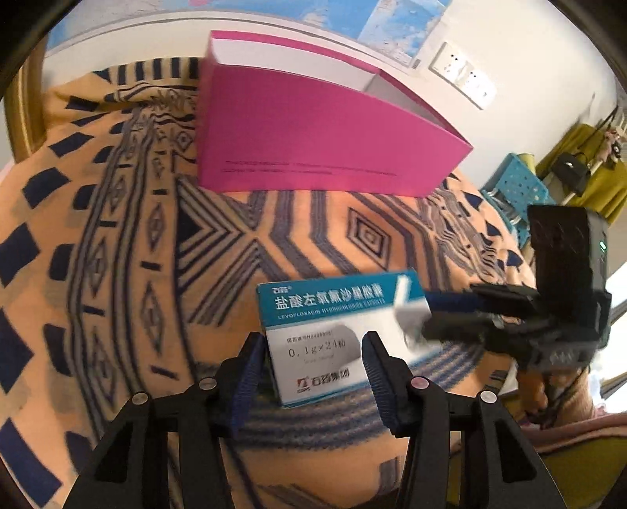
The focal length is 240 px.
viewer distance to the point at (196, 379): 107 mm.
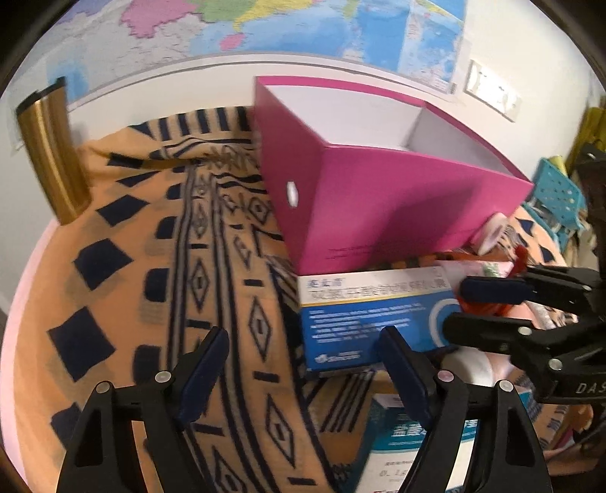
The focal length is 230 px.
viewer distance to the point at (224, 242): 187 mm.
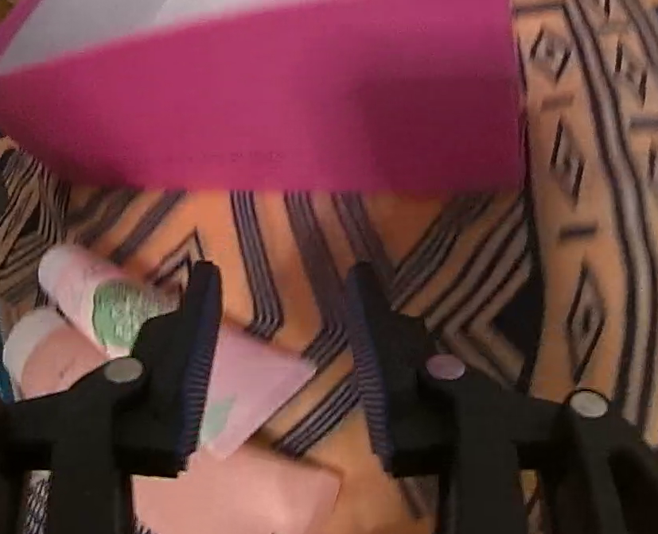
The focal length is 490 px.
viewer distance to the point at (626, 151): 173 mm.
